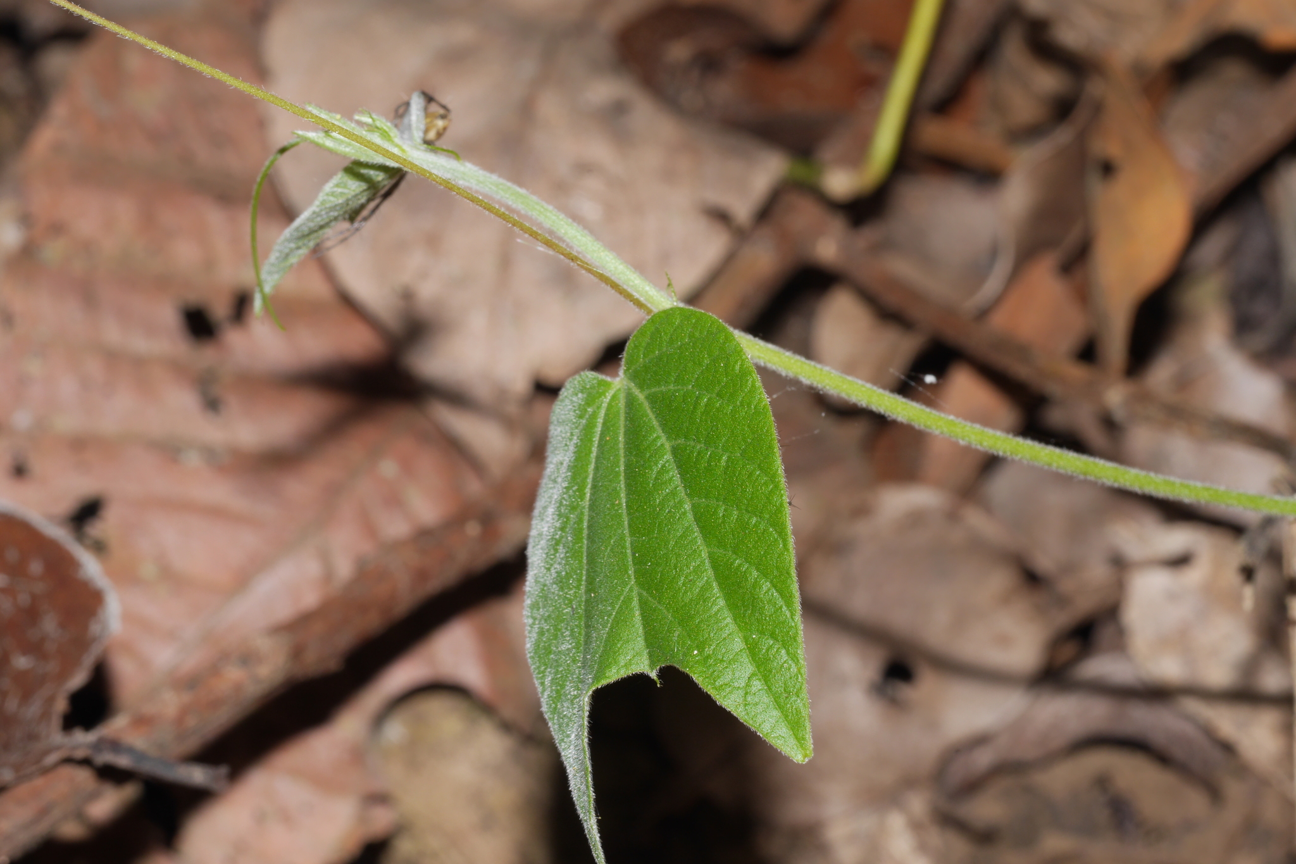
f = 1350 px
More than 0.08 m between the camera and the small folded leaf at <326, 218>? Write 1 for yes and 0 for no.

1

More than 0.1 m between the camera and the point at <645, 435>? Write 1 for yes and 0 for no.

1

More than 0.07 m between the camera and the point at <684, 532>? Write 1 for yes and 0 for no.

1

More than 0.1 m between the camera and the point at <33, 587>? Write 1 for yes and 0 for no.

1

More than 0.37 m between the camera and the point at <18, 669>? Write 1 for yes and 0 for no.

0

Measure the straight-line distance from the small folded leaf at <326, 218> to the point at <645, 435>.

That's roughly 44 mm.

